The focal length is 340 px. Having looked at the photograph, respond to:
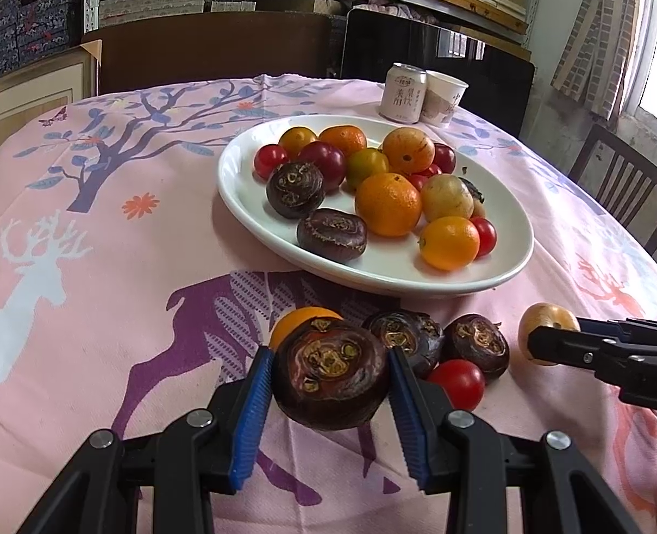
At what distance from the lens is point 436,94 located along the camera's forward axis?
458mm

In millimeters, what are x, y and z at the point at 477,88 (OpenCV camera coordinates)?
(644, -777, 1198)

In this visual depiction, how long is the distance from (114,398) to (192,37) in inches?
46.21

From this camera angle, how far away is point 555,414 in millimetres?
149

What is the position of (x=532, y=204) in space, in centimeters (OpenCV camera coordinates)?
(23.6, -7.4, 33.1)

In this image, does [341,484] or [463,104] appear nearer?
[341,484]

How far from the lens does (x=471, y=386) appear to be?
135 mm

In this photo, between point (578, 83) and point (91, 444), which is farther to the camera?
point (578, 83)

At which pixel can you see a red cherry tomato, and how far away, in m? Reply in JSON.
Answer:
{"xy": [459, 383], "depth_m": 0.135}

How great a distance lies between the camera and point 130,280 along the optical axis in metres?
0.180

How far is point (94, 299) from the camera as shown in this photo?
0.163 metres

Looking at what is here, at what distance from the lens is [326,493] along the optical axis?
115 millimetres

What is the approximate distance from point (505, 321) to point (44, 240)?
343 mm

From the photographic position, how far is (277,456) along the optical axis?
0.409ft

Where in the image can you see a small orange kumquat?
(299, 321)

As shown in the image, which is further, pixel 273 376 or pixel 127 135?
pixel 127 135

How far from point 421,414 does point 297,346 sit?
4.9 cm

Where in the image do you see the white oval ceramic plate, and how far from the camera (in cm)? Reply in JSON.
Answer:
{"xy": [508, 242], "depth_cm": 23.6}

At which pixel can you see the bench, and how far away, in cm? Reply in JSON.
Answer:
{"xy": [62, 351], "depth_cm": 13.4}

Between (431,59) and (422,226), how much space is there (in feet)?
3.876

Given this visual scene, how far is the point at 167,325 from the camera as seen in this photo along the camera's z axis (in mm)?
164
